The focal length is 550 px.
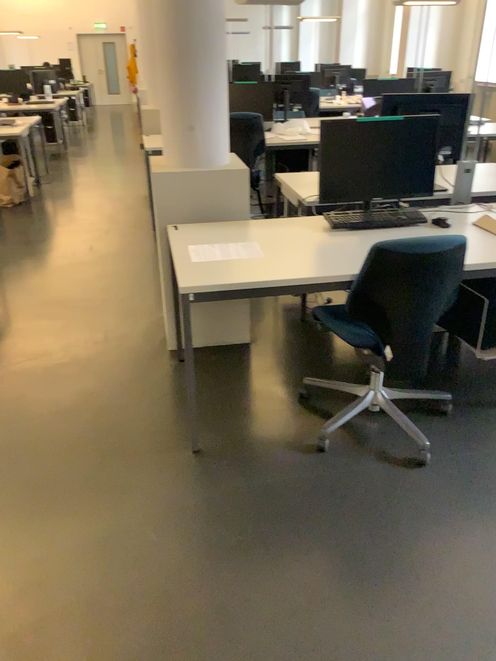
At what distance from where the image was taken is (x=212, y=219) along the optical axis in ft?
8.89

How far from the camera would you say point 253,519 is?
75.2 inches

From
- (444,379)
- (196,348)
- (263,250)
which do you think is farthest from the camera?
(196,348)

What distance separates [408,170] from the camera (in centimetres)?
254

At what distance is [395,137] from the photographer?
248cm

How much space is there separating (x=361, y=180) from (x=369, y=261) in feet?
2.38

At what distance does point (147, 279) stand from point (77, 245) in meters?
1.10

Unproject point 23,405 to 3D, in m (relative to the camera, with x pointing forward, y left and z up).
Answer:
(2.56, 1.04, -0.38)

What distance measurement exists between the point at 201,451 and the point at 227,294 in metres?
0.71

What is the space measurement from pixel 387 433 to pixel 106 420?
123cm

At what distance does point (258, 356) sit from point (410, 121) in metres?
1.37

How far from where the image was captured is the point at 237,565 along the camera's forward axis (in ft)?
5.71

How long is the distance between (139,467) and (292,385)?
880mm

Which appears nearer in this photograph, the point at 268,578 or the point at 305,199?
the point at 268,578

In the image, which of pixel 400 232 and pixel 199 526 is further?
pixel 400 232

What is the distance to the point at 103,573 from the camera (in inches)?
67.6

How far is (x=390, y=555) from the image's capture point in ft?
5.79

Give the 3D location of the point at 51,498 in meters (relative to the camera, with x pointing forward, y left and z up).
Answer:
(2.01, 0.71, -0.64)

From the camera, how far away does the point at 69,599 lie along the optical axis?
164 centimetres

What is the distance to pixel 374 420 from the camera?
2.41 m

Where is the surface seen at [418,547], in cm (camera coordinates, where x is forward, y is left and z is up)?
(179, -56, -73)

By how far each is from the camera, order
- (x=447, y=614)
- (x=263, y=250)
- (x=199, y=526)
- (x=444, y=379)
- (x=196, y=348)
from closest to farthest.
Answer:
(x=447, y=614)
(x=199, y=526)
(x=263, y=250)
(x=444, y=379)
(x=196, y=348)
